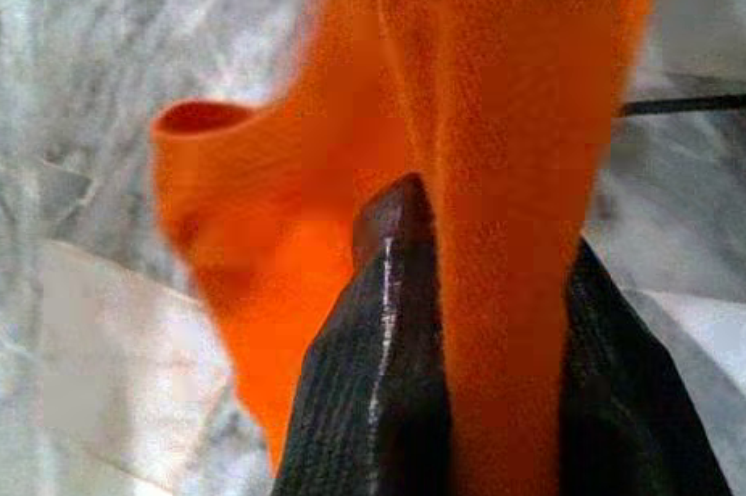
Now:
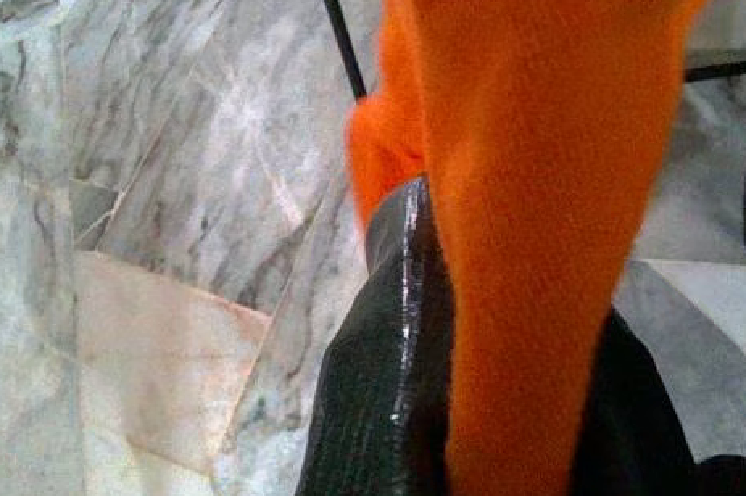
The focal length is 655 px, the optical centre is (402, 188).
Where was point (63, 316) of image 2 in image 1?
[23, 309]
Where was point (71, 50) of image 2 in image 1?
[51, 24]
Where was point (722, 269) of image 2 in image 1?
[724, 307]
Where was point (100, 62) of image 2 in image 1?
[82, 38]
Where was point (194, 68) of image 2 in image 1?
[183, 53]
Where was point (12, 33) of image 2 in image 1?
out of view
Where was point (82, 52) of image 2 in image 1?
[64, 26]
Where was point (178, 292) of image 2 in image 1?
[151, 292]
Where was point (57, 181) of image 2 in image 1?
[26, 162]
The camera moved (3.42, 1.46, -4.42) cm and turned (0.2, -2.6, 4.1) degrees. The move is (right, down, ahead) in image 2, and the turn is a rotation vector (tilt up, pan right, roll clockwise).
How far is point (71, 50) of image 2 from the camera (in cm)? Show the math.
Match in image 1: (51, 24)
Lens distortion: small
Corrected for the turn = (51, 24) rotated by (-0.2, 2.6, -4.1) degrees = (78, 54)
Parallax in x = 78 − 71 = 7 px, too small to triangulate
Depth ≈ 111.0 cm
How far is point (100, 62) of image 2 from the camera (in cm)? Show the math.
Match in image 1: (82, 38)
Lens distortion: small
Corrected for the turn = (82, 38) rotated by (-0.2, 2.6, -4.1) degrees = (109, 65)
Parallax in x = 109 − 100 = 9 px, too small to triangulate
Depth ≈ 108.5 cm
